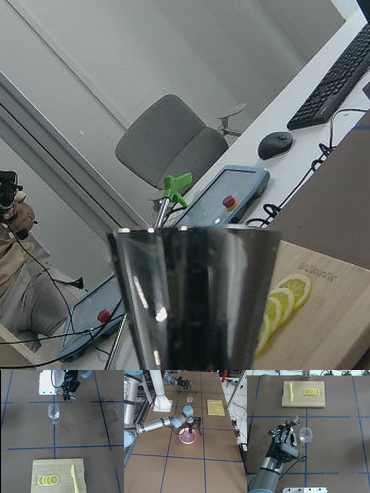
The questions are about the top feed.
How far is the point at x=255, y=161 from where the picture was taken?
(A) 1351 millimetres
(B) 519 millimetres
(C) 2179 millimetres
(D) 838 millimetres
A

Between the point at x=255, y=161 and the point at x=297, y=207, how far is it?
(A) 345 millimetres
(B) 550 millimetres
B

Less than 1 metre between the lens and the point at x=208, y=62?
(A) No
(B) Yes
A

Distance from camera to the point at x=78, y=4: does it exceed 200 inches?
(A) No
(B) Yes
A

